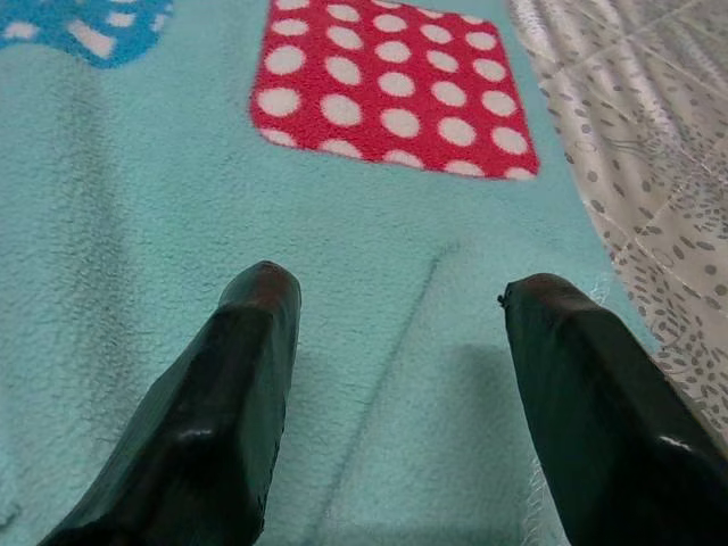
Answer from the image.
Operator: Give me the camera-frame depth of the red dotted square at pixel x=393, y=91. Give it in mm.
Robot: 226 mm
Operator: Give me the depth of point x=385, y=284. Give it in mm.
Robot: 150 mm
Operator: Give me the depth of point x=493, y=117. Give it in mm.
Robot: 235 mm
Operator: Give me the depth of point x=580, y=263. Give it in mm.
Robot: 188 mm
